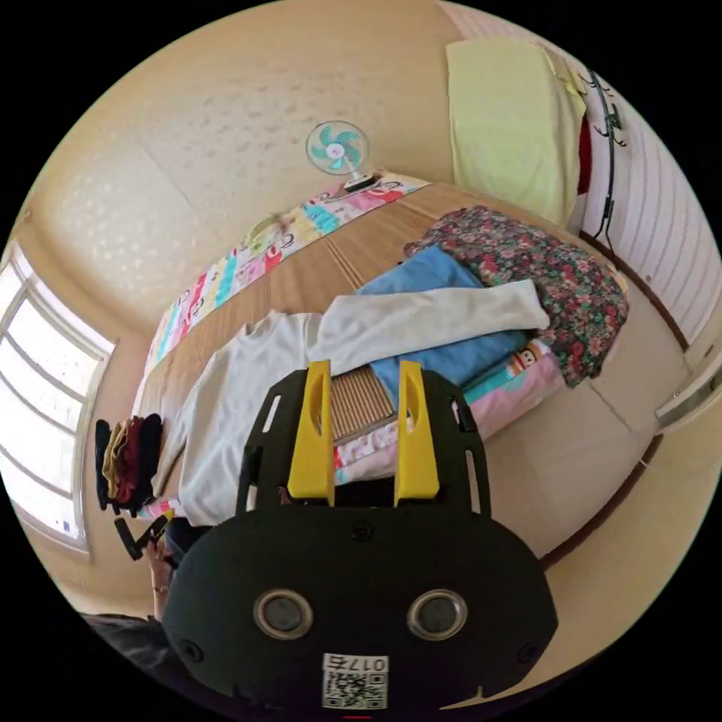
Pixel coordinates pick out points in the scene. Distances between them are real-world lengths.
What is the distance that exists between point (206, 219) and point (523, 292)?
7.013 ft

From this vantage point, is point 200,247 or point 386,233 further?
point 200,247

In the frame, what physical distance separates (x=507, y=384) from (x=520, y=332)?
0.367 ft

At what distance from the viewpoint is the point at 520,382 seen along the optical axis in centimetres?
38.1

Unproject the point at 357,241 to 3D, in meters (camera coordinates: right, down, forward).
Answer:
(-0.024, -0.544, 0.824)

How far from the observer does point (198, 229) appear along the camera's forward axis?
124.7 centimetres

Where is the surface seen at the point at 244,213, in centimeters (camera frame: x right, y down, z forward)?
(-98.8, -129.0, 133.0)

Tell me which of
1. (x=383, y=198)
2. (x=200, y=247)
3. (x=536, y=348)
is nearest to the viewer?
(x=536, y=348)

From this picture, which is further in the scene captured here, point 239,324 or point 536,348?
point 239,324

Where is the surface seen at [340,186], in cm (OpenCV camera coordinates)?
(-19.1, -151.2, 139.1)

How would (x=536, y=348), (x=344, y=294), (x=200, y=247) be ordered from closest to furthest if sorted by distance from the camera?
(x=536, y=348)
(x=344, y=294)
(x=200, y=247)

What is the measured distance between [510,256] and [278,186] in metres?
1.791

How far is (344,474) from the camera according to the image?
42.3 centimetres

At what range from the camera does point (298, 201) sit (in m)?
1.425

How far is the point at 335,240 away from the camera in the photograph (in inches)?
35.42

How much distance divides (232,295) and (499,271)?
126.2 centimetres

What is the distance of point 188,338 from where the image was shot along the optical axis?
3.436ft

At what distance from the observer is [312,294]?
0.745 meters

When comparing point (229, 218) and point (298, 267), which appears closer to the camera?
point (298, 267)

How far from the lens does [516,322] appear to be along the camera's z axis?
1.137 ft

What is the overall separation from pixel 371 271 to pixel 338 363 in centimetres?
39.0

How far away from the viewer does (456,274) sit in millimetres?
479

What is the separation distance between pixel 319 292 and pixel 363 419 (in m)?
0.510
